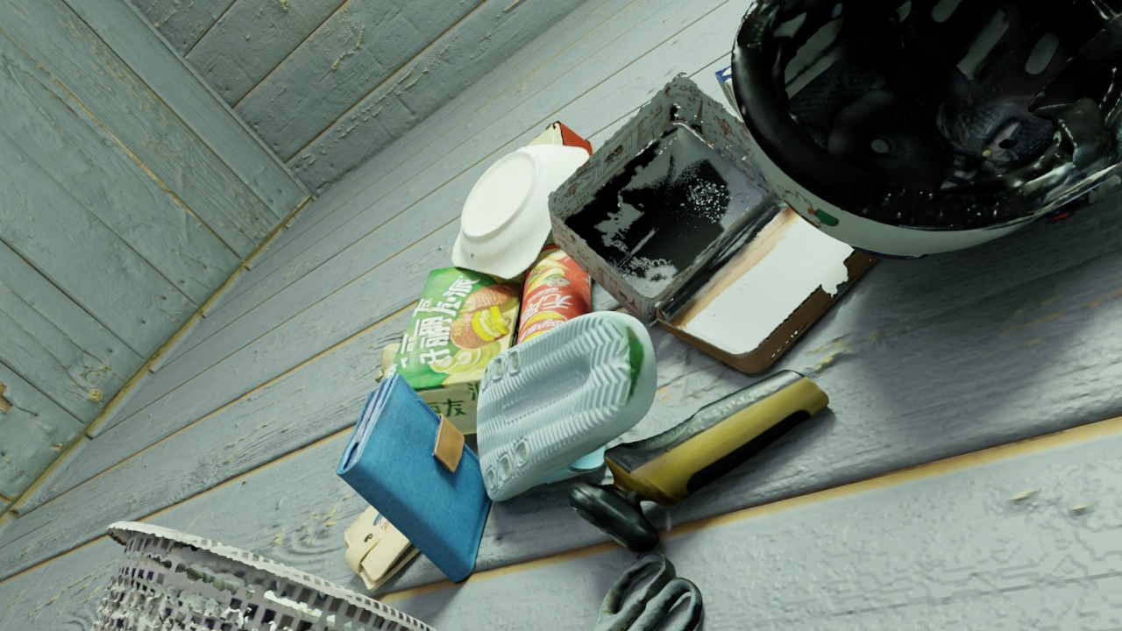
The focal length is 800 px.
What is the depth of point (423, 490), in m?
0.59
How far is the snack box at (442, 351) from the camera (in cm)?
81.3
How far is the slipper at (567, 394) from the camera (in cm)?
57.6
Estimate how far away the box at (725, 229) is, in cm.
65.7
